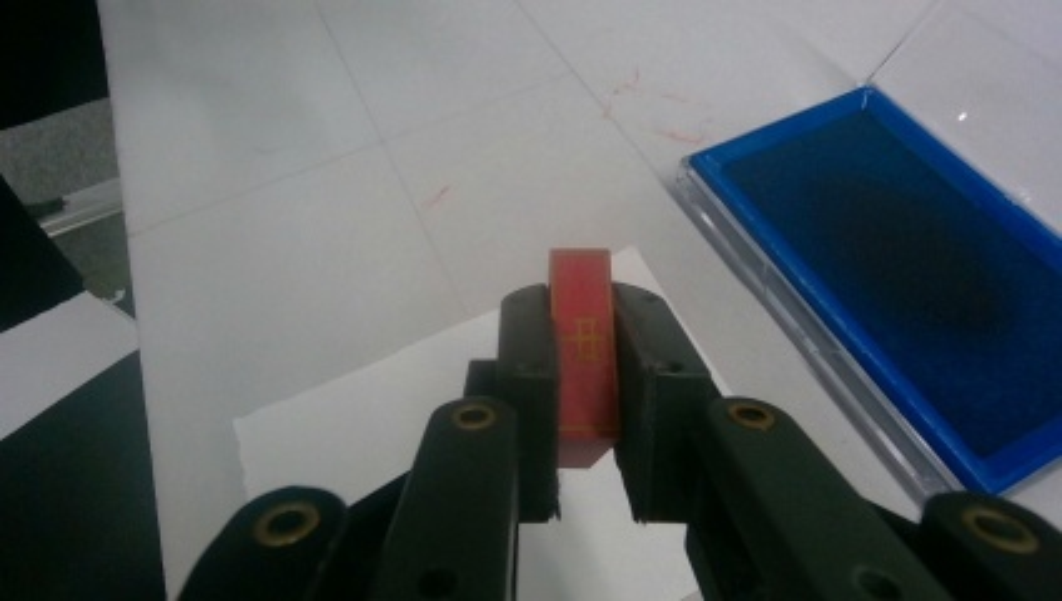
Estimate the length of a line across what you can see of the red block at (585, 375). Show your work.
True size ~ 4.0 cm
Endpoints: (579, 248), (590, 465)
Size in the image = sqrt((590 - 579)**2 + (465 - 248)**2) = 217 px
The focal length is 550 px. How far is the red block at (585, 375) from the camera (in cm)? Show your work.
Distance = focal length * true size / size in the image = 550 * 4.0 / 217 = 10.1 cm
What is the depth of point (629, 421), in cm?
8.2
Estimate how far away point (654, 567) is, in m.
0.147
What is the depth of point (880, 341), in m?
0.159
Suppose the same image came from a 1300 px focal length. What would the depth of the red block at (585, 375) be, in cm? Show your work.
Distance = focal length * true size / size in the image = 1300 * 4.0 / 217 = 24.0 cm
